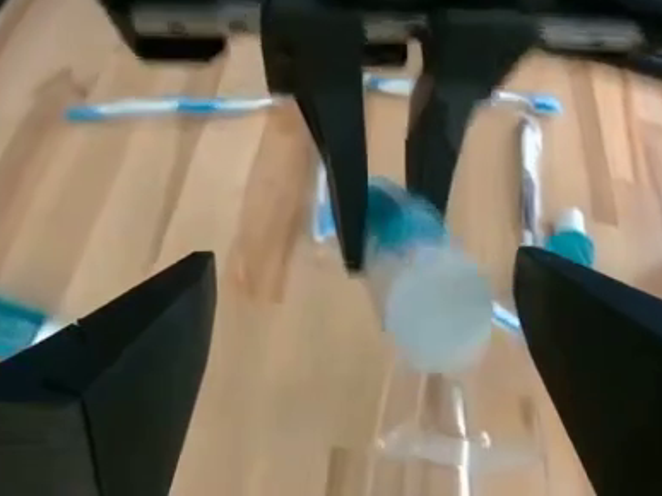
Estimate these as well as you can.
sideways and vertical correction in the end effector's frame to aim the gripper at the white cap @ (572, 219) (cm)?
18.3 cm right and 12.4 cm down
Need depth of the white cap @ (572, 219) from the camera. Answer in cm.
43.4 cm
